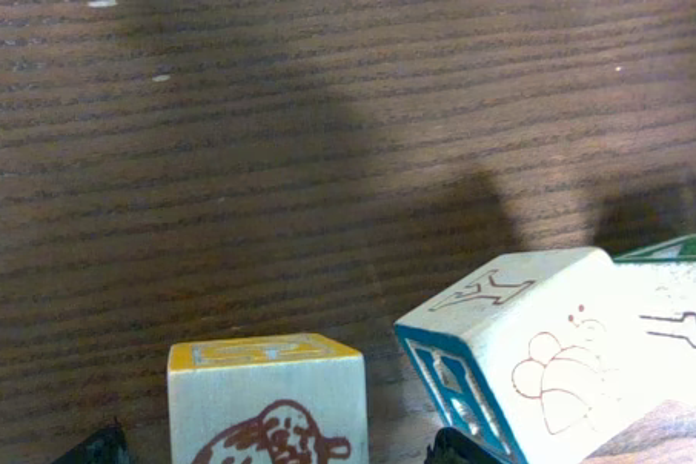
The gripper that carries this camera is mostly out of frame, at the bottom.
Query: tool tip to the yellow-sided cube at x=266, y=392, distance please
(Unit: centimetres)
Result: 2.7
